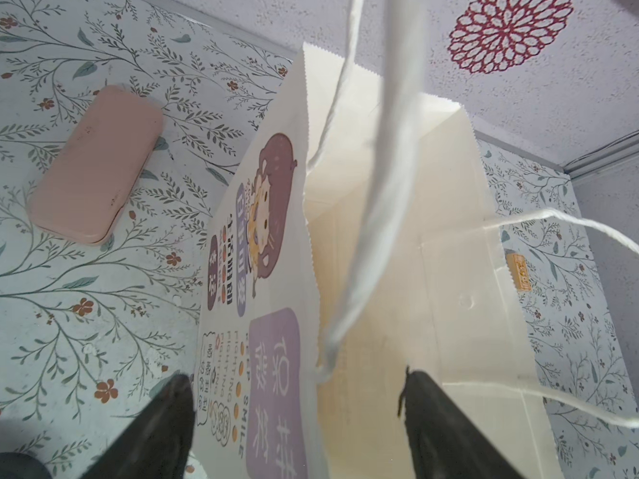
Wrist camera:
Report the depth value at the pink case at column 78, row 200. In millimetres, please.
315mm.
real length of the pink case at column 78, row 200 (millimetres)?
161mm.
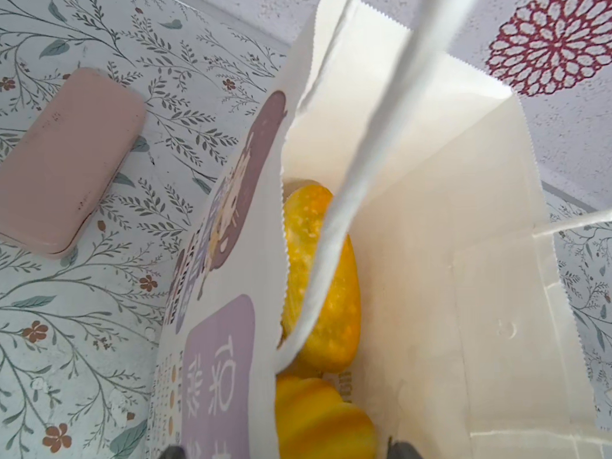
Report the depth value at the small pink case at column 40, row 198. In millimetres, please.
310mm.
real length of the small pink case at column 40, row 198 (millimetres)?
162mm.
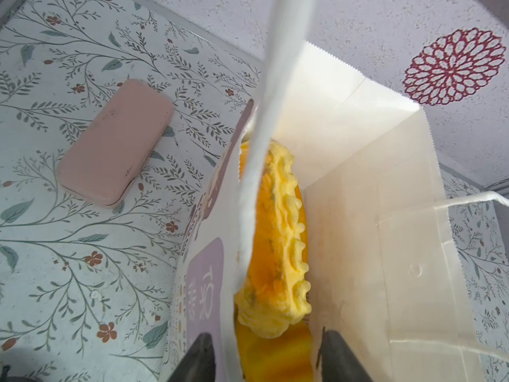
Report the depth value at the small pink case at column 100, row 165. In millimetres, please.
313mm.
